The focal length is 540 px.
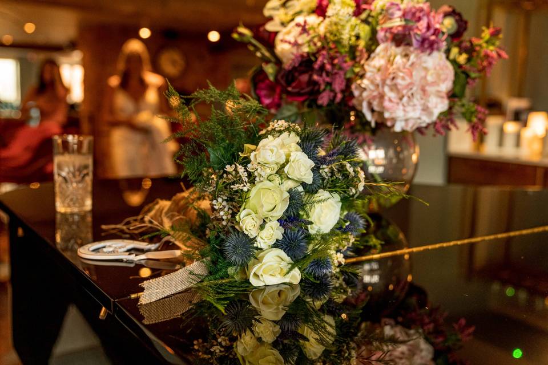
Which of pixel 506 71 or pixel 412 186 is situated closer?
pixel 412 186

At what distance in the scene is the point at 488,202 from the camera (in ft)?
5.09

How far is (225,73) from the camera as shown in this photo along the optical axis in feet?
26.5

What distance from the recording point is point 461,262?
0.92m

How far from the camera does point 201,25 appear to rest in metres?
7.22

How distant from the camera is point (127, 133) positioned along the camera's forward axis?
567cm

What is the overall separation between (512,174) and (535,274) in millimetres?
2734

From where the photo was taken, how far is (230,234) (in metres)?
0.69

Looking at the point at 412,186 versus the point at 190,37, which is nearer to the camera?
the point at 412,186

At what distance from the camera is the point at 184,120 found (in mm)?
745

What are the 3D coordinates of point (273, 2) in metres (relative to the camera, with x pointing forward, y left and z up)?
(1.25, 0.00, 0.42)

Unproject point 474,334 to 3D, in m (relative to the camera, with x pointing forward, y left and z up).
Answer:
(0.59, -0.22, -0.17)

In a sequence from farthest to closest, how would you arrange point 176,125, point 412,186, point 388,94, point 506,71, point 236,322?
point 176,125
point 506,71
point 412,186
point 388,94
point 236,322

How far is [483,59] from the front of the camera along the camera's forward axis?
46.3 inches

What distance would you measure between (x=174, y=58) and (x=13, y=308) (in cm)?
658

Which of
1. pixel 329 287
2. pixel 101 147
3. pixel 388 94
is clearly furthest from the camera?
pixel 101 147

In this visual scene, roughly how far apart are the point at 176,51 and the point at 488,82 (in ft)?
15.5

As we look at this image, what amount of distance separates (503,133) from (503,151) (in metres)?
0.17

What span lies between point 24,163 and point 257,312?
364cm

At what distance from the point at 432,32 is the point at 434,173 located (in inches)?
89.6

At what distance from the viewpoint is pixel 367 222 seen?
1.18m

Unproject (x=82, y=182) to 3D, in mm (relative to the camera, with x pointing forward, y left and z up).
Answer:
(1180, 419, 1)

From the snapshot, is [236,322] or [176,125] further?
[176,125]
